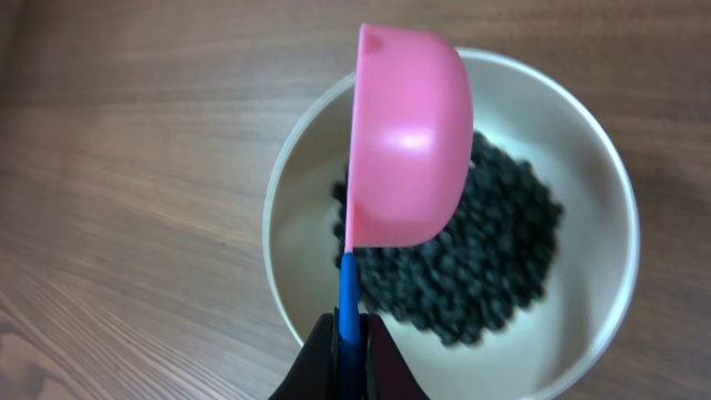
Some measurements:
Say the depth of pixel (534, 145). Give it in meters. A rough figure will do. Digits only.
Answer: 0.19
what is distance of pixel (298, 369) to the camera
Give it in meters. A rough figure will do. Digits only.
Answer: 0.06
Tell me: pixel (571, 141) or pixel (20, 68), which is nearer the camera?
Answer: pixel (571, 141)
